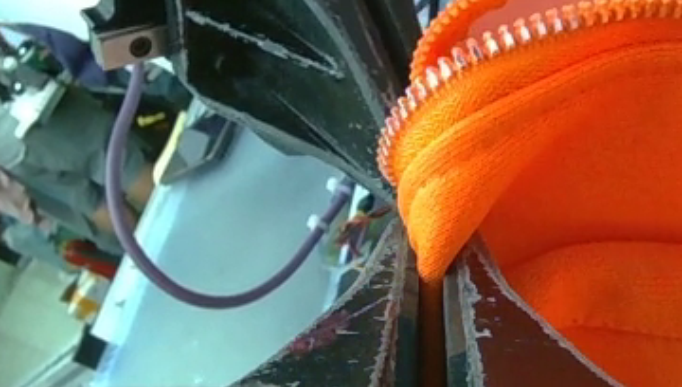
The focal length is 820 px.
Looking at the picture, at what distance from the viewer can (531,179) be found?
13.7 cm

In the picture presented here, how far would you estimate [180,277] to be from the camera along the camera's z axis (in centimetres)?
74.4

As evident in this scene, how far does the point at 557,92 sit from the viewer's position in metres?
0.120

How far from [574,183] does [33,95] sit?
299.9 centimetres

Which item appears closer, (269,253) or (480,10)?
(480,10)

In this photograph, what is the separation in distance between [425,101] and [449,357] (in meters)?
0.045

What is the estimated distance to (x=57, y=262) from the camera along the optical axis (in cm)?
430.4

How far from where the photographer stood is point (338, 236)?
523mm

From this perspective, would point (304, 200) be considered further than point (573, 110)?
Yes

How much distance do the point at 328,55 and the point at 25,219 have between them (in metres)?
3.576

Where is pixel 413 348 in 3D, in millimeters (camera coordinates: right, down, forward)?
(8, 16, 89)

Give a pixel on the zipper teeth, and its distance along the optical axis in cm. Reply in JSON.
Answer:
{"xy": [546, 23], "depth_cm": 11.3}

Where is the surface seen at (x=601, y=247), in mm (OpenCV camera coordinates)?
(51, 11, 156)

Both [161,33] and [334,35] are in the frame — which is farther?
[161,33]

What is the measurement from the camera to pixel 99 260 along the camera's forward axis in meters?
4.000

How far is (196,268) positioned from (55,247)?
3622mm

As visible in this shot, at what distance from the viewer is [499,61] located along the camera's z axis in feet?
0.377

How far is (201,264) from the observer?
0.720m
